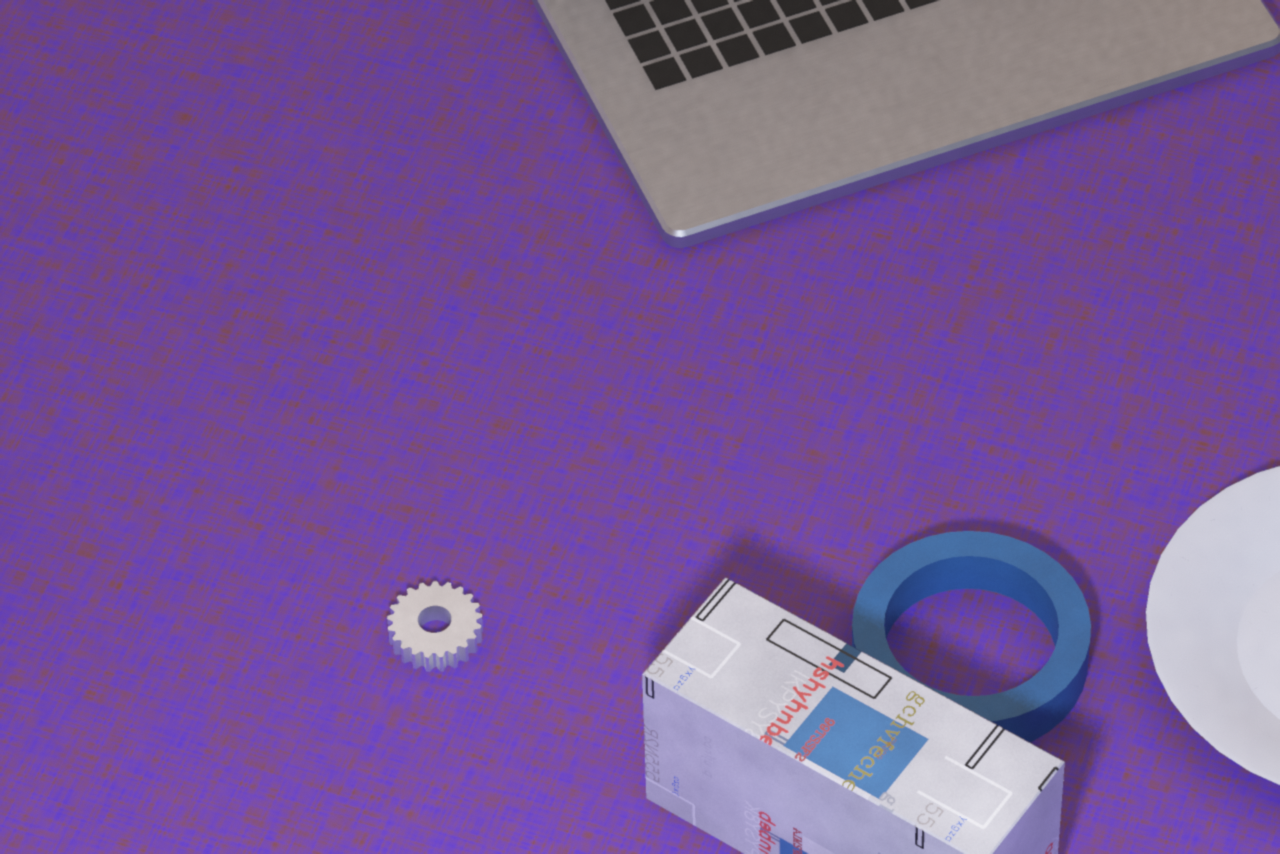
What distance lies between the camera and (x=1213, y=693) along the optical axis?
2.265 metres

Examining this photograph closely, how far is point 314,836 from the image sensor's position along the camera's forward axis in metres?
2.242

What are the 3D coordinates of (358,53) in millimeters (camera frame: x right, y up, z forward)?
(-136, 181, 2528)

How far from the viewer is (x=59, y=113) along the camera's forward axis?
8.227ft

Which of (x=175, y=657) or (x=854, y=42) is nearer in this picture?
(x=175, y=657)

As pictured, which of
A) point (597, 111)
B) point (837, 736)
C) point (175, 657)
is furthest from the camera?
point (597, 111)

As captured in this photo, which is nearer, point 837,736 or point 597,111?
point 837,736

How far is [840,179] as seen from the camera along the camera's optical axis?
2.455 metres

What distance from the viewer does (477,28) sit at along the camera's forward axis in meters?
2.537

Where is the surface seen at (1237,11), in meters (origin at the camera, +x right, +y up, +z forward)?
(0.288, 0.200, 2.518)

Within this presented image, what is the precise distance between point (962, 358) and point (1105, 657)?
180 mm

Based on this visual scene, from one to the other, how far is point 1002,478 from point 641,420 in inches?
6.56

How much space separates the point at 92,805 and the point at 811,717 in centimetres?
32.3

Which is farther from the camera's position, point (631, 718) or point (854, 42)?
point (854, 42)

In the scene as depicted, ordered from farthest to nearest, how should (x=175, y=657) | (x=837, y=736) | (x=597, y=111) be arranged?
(x=597, y=111)
(x=175, y=657)
(x=837, y=736)

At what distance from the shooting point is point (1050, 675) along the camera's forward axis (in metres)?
2.258

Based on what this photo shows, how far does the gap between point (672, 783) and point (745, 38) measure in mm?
444

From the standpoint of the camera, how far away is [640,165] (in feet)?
8.082

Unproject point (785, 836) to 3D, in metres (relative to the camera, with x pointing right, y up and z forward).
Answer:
(0.061, -0.172, 2.199)

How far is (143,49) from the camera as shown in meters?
2.533

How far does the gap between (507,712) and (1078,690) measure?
24.9 cm

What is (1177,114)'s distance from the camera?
8.179 feet

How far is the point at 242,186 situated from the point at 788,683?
0.450 meters
